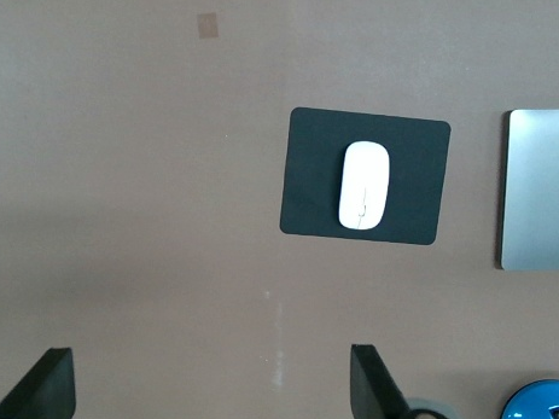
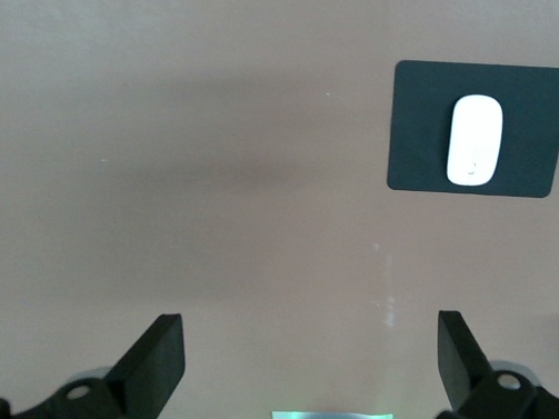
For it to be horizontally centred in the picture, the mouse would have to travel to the left.
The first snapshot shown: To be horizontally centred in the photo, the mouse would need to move left.
